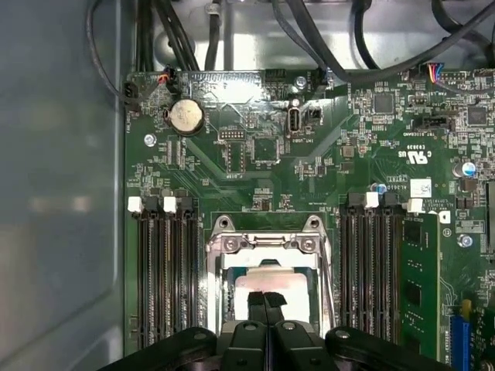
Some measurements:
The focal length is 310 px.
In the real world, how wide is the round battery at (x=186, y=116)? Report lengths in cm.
Something like 2.1 centimetres.
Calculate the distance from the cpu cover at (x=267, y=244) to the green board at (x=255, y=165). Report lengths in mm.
Best guess: 49 millimetres.
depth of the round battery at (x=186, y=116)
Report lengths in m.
Maybe 0.187 metres.
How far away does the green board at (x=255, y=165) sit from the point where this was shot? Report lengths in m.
Somewhere near 0.191 metres.
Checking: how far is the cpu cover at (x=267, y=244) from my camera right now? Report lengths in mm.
185 millimetres, roughly.
